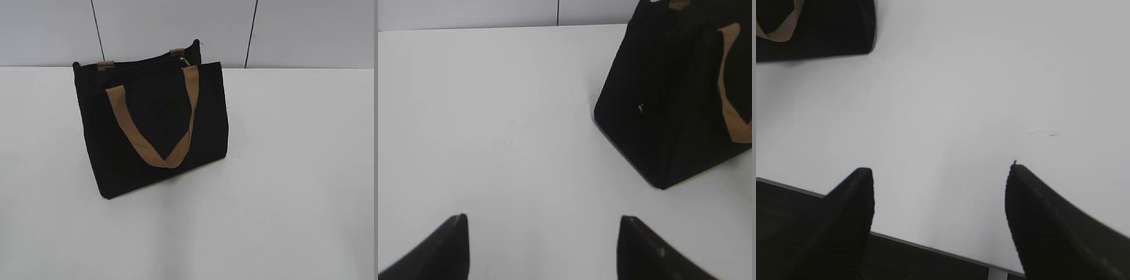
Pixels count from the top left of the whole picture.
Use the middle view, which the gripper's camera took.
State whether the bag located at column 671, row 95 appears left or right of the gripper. Right
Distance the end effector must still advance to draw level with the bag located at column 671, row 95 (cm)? 27.0 cm
